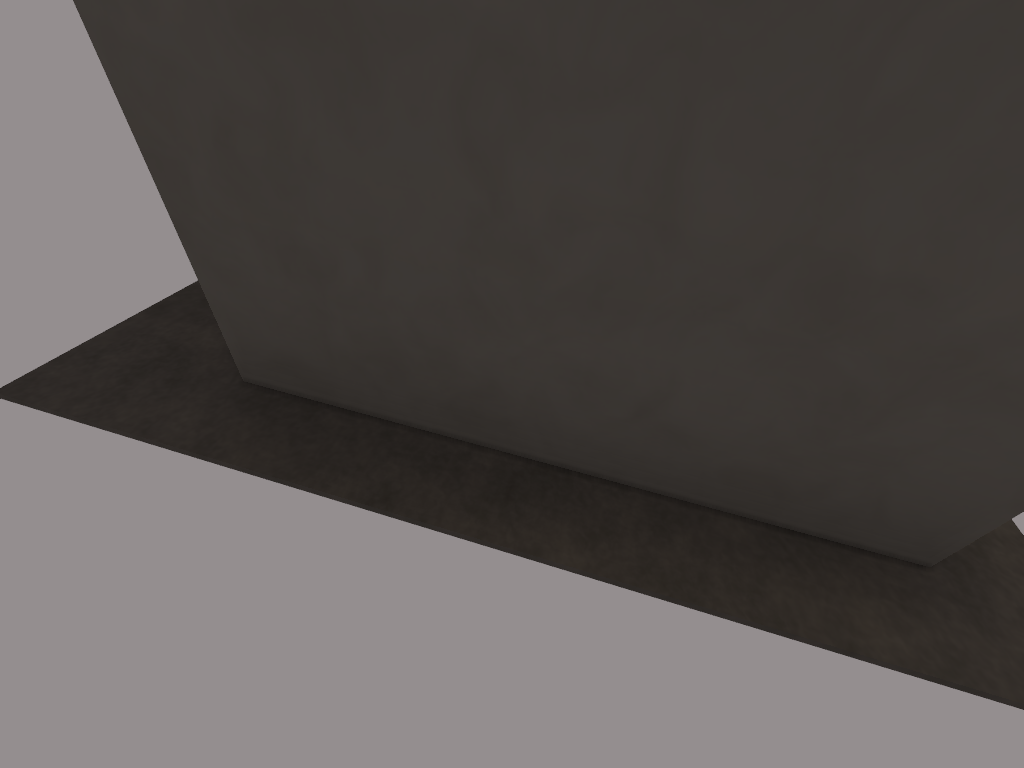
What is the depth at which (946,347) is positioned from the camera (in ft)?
4.865

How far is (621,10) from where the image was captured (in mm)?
1151

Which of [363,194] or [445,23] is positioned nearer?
[445,23]

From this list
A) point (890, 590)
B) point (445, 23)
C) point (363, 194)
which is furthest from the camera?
point (890, 590)

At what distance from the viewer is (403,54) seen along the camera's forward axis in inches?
53.09

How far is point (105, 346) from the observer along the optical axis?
2.853 meters

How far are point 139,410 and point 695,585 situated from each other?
3.228 metres

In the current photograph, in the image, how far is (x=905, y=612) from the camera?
199.4cm

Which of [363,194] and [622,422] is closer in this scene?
[363,194]

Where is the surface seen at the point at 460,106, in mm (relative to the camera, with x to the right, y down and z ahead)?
(-173, -933, 1400)

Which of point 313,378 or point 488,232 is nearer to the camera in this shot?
point 488,232

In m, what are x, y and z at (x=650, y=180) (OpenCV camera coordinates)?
(0.463, -0.681, 1.393)

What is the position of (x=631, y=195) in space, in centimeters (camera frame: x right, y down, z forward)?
(41.2, -65.0, 143.6)

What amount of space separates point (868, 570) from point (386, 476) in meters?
2.566

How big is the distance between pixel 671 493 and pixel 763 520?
50.5 cm

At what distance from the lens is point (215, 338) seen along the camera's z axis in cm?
302.4

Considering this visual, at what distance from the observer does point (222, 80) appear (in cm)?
154.9

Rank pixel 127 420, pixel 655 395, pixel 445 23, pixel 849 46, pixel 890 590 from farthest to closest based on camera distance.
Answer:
pixel 127 420, pixel 890 590, pixel 655 395, pixel 445 23, pixel 849 46

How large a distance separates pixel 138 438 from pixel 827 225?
3.389 metres

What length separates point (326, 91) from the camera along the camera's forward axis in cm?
147.9

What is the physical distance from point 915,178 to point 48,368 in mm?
4400

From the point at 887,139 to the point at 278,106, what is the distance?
200.0 cm

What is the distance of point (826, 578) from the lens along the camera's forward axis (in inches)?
82.11
